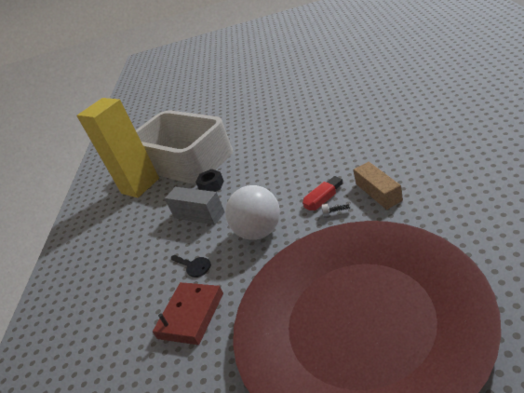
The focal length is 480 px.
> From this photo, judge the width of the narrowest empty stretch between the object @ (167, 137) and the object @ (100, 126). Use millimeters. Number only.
5
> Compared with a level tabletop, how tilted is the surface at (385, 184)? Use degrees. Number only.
0
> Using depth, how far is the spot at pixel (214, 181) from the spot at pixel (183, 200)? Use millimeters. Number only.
65
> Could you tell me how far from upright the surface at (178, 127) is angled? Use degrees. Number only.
0
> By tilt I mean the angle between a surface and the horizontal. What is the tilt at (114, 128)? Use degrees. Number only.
90
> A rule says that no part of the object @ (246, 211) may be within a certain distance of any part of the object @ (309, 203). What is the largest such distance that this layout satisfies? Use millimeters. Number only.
33
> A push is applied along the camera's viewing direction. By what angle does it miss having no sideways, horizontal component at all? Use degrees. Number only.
53
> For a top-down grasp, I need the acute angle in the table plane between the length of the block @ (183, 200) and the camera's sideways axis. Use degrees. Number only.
28
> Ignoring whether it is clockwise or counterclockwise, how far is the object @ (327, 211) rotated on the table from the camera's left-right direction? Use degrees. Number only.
2
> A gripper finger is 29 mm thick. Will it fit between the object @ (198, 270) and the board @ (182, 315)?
No.
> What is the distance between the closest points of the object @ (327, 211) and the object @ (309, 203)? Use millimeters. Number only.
8
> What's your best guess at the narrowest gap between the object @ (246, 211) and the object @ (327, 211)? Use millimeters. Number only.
48
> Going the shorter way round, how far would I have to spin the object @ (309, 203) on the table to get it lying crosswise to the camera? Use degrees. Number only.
40
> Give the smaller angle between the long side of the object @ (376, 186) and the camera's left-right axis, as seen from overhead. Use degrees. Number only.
66
